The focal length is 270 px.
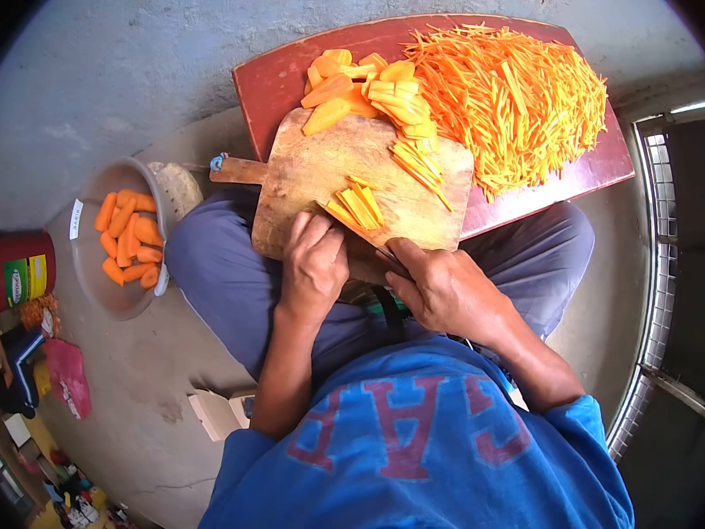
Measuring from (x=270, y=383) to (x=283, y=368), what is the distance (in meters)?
0.031

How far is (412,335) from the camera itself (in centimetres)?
37.9

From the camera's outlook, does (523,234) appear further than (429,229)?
Yes

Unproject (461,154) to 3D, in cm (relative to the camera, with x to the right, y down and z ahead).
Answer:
(16.1, -16.6, 35.5)

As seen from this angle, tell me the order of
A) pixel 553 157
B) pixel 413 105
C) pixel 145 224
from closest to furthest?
pixel 413 105, pixel 553 157, pixel 145 224

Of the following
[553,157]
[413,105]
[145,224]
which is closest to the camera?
[413,105]

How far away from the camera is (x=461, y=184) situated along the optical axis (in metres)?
0.361

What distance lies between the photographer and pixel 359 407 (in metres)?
0.261

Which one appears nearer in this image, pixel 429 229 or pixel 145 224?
pixel 429 229

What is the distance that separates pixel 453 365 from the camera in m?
0.292

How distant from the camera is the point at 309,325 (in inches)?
12.67

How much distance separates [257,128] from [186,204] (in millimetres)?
274

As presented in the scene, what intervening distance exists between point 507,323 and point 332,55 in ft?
1.546

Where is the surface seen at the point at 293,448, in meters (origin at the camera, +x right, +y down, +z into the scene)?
(-0.060, 0.183, 0.220)

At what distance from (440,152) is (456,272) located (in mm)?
206

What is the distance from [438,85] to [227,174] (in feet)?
1.120

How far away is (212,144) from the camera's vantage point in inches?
32.20

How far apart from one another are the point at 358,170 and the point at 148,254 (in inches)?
19.88

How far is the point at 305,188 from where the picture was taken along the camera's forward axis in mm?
365

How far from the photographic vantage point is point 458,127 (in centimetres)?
34.6

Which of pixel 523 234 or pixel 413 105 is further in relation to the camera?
pixel 523 234

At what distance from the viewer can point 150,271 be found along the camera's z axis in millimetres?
497

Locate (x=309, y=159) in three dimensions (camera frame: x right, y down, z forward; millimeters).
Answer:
(-61, -150, 362)
